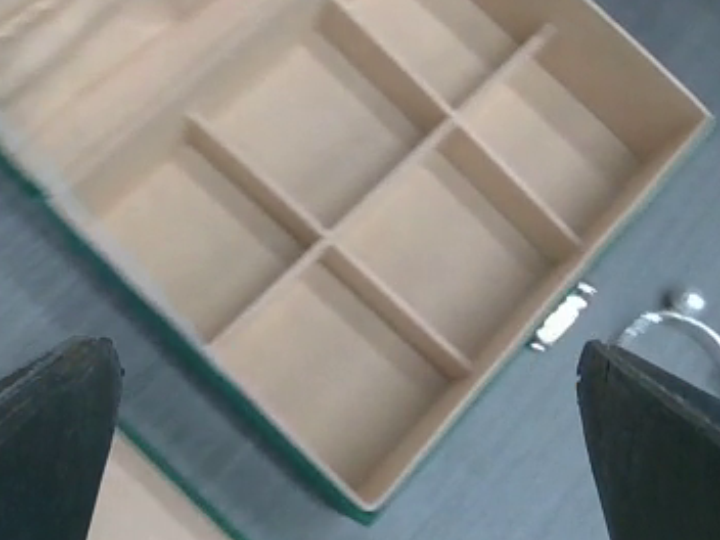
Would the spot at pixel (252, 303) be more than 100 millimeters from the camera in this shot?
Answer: yes
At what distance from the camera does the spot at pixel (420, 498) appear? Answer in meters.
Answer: It's about 0.350 meters away.
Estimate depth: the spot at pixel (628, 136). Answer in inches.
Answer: It's roughly 15.3 inches from the lens.
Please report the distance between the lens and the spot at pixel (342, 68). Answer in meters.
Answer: Approximately 0.382 meters.
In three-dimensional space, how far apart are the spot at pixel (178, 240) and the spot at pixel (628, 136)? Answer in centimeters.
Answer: The distance is about 22.0 centimeters.
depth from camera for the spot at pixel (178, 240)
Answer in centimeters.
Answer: The depth is 35.2 centimeters.
